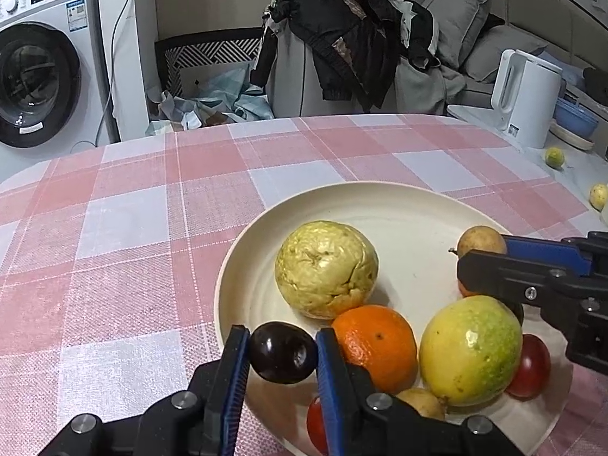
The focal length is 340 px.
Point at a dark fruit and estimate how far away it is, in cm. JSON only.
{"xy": [284, 354], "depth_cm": 12.5}
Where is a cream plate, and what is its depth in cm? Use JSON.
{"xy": [414, 226], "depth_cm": 27.1}
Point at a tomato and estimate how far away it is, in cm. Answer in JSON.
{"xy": [531, 376], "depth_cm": 13.9}
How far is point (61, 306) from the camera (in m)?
0.208
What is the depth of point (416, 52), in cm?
111.6
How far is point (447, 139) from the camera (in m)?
0.446
